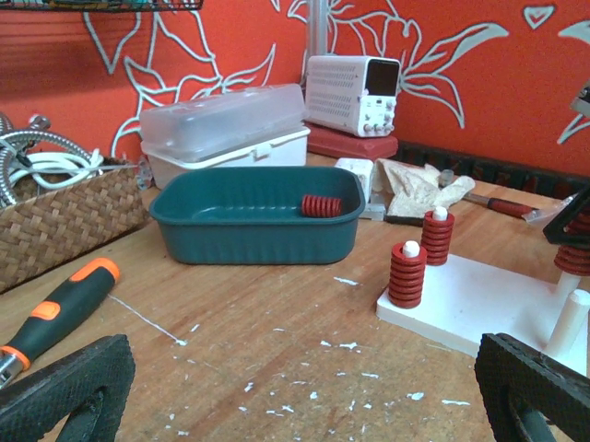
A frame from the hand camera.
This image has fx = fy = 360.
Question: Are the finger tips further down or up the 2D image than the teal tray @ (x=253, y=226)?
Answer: down

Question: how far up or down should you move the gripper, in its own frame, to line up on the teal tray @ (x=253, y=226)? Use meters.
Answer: 0.089 m down

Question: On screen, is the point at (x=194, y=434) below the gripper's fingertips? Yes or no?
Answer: yes

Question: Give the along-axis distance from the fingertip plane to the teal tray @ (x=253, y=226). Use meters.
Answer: ~0.262 m

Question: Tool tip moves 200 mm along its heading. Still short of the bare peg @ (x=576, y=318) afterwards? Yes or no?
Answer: no

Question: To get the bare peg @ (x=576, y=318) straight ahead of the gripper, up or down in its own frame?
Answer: down

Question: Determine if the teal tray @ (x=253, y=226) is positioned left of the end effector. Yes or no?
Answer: yes

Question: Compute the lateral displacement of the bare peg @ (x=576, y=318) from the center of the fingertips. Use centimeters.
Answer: 18.7 cm to the right

